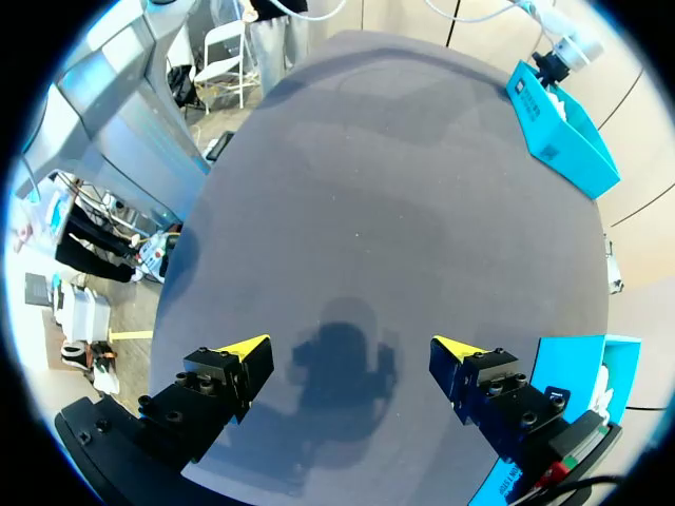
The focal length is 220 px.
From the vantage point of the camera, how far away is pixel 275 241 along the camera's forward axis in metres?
0.30

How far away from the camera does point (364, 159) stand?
0.34 meters

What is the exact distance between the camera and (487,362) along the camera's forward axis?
0.219 ft

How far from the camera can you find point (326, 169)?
33.0cm

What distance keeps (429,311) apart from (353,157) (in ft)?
0.86

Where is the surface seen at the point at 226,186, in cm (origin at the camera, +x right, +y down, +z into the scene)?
(-21.8, -12.7, 32.5)

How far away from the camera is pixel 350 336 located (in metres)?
0.27

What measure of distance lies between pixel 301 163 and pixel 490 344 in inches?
15.98

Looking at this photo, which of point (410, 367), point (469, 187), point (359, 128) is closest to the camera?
point (410, 367)

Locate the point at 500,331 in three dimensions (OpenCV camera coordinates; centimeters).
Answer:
(21.9, 10.7, 26.4)

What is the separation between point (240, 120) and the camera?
137.8cm

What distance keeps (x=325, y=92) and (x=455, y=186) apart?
1.139 feet

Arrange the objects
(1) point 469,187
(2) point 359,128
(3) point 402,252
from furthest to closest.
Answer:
(2) point 359,128 → (1) point 469,187 → (3) point 402,252

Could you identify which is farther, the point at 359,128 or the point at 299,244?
the point at 359,128

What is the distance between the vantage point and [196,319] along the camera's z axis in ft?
0.88

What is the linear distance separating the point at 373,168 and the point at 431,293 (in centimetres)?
20.9

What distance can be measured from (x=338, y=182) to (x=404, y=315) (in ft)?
0.70

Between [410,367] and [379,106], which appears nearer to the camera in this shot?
[410,367]

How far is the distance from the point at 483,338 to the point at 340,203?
286 millimetres

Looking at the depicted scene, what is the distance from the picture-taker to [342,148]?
34.2 cm

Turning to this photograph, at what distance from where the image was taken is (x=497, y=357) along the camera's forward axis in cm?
6.8

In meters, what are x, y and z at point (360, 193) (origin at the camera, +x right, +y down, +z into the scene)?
(0.012, -0.098, 0.318)
